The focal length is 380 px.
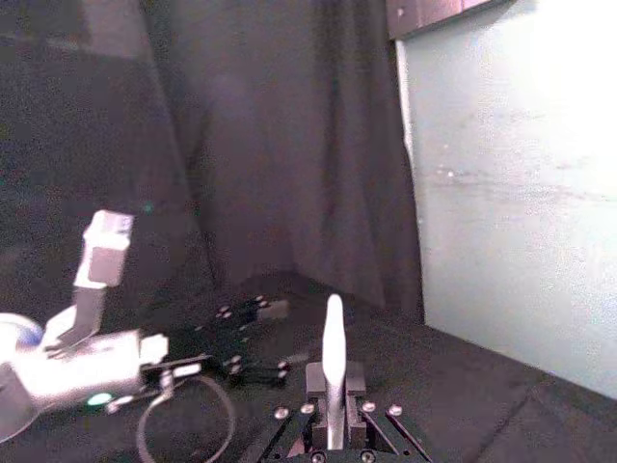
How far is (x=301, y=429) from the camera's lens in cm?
11.9

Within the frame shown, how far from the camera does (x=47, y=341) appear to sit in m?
0.300

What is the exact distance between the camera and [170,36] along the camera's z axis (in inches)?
27.48

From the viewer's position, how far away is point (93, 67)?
657 mm

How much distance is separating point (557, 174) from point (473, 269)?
0.859 ft

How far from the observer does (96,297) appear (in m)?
0.283

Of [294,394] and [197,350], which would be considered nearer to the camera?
[197,350]

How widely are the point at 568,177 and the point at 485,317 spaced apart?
13.63 inches

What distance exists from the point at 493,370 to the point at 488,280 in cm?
39.5

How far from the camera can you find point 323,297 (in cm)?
71.9

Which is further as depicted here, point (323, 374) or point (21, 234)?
point (21, 234)

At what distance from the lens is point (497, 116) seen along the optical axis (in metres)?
0.696

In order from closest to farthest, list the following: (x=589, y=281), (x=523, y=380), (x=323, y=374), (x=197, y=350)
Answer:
1. (x=323, y=374)
2. (x=197, y=350)
3. (x=523, y=380)
4. (x=589, y=281)

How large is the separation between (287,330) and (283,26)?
1.954ft

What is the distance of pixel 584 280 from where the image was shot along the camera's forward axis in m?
0.647

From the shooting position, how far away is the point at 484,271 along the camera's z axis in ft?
2.626

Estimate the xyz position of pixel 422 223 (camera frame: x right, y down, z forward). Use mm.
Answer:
(274, -21, 904)

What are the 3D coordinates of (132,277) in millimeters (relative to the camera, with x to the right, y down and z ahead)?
(-351, 90, 757)

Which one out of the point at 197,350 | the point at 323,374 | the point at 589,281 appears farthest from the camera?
the point at 589,281

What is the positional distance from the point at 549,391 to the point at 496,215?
1.373 ft

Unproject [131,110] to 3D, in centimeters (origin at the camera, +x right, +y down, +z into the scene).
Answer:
(-32.5, -22.5, 69.7)

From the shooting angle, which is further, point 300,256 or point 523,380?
point 300,256

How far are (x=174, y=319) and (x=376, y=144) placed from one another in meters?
0.561
